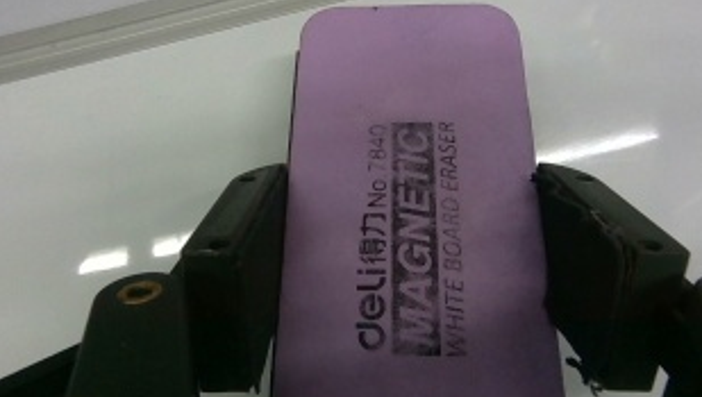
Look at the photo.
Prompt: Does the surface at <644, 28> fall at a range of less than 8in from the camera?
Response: yes

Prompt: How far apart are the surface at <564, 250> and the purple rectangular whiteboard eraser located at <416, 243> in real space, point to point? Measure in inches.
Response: ~1.0in

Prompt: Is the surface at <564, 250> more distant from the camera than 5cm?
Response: yes

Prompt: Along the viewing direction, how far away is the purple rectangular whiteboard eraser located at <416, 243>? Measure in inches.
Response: ~3.4in

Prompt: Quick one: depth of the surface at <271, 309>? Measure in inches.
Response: ~3.2in

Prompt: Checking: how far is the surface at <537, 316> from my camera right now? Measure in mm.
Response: ~82mm

